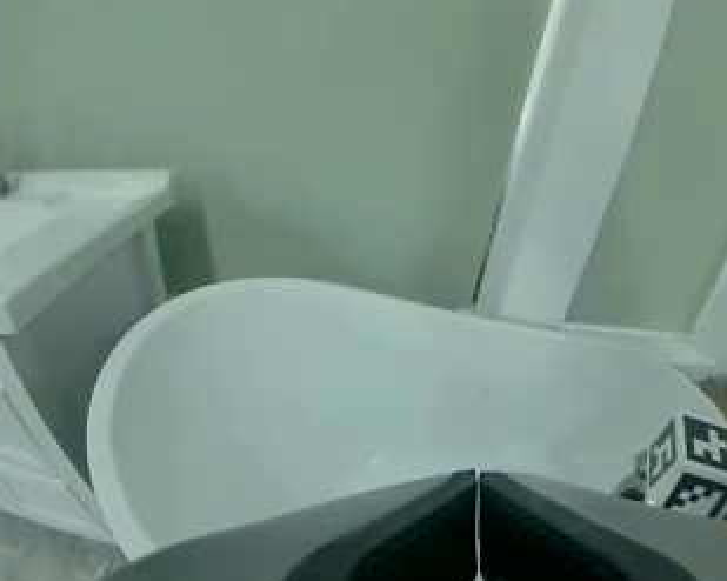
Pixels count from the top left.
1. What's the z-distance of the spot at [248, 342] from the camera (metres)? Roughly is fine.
Approx. 0.75 m.
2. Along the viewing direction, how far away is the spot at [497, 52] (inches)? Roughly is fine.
Approx. 31 in.
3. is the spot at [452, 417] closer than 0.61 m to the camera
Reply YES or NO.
NO.
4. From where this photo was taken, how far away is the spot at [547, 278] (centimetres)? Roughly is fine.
Approx. 88 cm.
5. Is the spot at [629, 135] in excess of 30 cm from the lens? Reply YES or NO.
YES.
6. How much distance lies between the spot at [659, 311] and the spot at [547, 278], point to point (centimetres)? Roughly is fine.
Approx. 71 cm.
